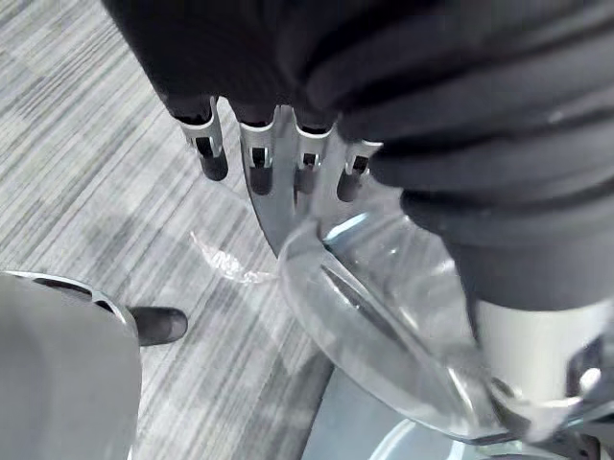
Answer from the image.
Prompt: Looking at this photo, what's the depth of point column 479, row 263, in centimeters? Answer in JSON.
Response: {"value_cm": 7.1}

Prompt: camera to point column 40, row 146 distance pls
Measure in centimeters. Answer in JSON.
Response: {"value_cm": 51.8}

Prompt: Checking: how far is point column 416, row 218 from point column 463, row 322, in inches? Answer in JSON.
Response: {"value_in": 8.6}

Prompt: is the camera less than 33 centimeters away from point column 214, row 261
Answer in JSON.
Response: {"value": false}

